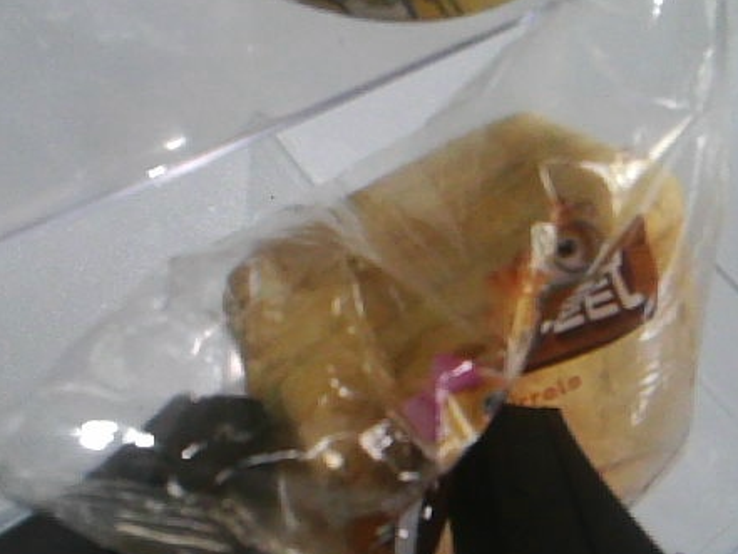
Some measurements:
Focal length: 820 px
the depth at pixel (x=94, y=116) (centimetres)? Return JSON.
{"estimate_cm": 34.8}
Tell me the distance from the camera to pixel (x=62, y=210). Answer in centimetres. Return JSON.
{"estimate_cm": 32.1}
Need depth of pixel (x=330, y=236) from the camera. Answer in centimetres. Return JSON.
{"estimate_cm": 11.3}
Checking: how far is pixel (x=417, y=422) from my camera right now (centimetres)? Return JSON.
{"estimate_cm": 9.4}
So how far away from us is pixel (x=123, y=258) in this picture (centimetres)? Return JSON.
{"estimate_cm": 31.2}
What distance separates pixel (x=56, y=441) from the camera (centimetres)? Return JSON.
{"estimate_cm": 26.4}
